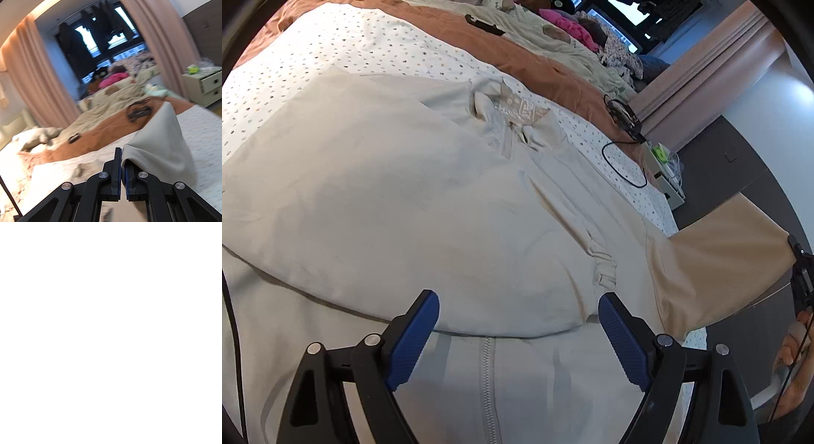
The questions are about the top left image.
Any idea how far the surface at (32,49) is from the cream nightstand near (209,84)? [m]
2.250m.

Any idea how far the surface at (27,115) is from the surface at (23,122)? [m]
0.129m.

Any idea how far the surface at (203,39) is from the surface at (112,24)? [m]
1.320m.

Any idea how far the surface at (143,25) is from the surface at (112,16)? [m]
0.697m.

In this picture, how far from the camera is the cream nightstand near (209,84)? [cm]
94.6cm.

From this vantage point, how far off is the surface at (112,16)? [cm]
153.2cm.

